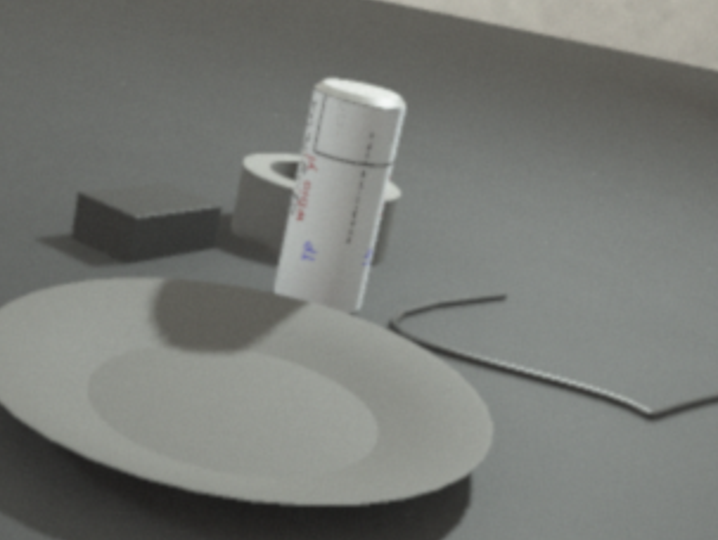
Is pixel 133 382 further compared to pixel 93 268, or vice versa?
pixel 93 268

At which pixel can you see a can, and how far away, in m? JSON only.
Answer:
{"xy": [340, 193], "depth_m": 0.659}

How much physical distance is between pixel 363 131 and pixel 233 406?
7.48 inches

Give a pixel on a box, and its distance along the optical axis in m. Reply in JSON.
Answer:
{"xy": [145, 221], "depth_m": 0.704}

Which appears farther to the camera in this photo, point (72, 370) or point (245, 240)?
point (245, 240)

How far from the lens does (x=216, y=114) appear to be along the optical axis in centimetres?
121.0

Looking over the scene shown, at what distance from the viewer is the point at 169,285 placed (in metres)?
0.63

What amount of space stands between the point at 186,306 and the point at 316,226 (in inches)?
3.73

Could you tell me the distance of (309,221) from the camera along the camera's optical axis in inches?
26.30

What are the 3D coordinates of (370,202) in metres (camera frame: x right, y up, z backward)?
(0.007, 0.039, -0.667)

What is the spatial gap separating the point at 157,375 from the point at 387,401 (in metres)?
0.11

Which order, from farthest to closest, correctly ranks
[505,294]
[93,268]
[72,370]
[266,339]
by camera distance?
[505,294] > [93,268] > [266,339] > [72,370]

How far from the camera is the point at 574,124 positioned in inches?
67.84

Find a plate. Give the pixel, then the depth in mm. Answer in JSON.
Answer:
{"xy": [233, 391], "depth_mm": 551}

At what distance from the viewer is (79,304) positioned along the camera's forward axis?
22.88 inches

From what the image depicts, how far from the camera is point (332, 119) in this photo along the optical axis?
650 millimetres

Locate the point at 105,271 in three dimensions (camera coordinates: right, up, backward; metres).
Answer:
(-0.149, -0.001, -0.684)

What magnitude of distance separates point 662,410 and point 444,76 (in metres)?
1.35

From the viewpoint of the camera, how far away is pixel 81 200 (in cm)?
71.9

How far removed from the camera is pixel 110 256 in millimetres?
710
